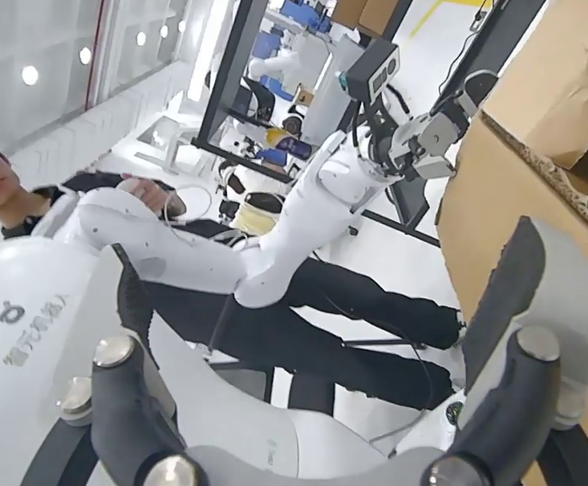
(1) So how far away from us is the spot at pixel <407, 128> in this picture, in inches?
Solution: ~16.7 in.
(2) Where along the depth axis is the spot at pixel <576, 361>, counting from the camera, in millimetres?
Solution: ~77 mm.
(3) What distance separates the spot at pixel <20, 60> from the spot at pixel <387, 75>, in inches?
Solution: ~184.2 in.
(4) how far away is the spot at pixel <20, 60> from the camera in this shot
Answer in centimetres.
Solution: ~380.6 cm.
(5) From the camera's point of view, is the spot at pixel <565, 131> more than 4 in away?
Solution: Yep.
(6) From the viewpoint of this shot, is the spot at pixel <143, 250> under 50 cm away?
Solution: Nope.
